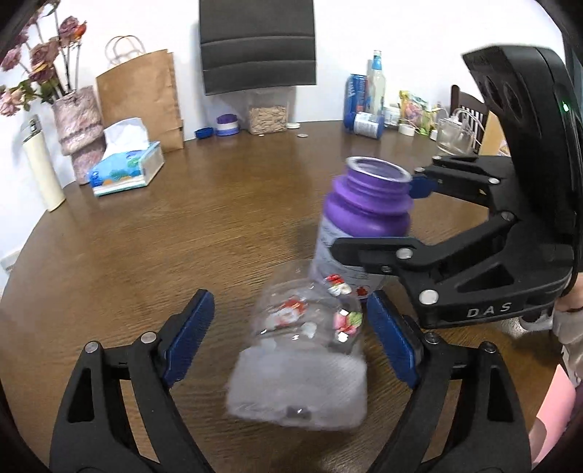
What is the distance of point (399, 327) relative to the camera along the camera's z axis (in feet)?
0.253

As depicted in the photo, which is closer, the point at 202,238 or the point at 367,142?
the point at 202,238

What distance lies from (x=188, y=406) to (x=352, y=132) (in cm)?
62.1

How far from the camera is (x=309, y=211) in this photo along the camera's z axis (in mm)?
263

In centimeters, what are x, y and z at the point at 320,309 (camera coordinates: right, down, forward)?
(1.4, 3.6, 9.9)

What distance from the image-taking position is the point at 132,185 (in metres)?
0.316

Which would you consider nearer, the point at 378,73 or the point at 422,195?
the point at 422,195

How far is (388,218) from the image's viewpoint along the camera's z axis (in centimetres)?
12.2

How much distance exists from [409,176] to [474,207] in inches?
11.26

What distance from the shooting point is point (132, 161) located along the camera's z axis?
29.3 centimetres

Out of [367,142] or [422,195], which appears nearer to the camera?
[422,195]

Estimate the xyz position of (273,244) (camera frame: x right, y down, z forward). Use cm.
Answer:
(-1.6, 1.3, 22.2)

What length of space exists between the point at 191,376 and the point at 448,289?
0.159 metres

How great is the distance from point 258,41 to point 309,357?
1.718 ft

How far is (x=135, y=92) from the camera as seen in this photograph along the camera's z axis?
1.150 feet

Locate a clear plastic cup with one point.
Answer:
[302,349]

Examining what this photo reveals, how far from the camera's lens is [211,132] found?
0.521 metres

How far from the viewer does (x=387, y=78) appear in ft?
1.949
